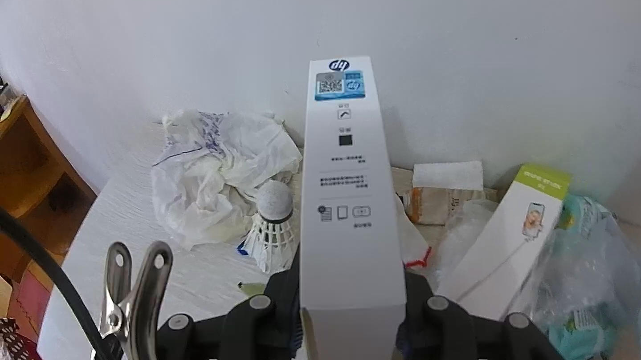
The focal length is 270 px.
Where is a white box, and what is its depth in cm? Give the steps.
Pixel: (350, 197)
Endpoints: (300, 238), (399, 230)
Apparent span = √((399 - 300)² + (238 - 230)²) = 99 px
True span ≈ 3.1 cm
Distance = focal length × true span / apparent span = 270 × 3.1 / 99 = 8.5 cm
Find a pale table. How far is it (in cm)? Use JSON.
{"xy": [178, 268], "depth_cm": 21.4}
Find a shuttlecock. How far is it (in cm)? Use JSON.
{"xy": [272, 228], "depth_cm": 19.0}
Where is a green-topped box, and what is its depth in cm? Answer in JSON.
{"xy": [508, 242], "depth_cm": 16.7}
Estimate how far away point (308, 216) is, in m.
0.087
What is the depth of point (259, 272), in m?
0.219
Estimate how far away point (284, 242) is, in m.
0.202
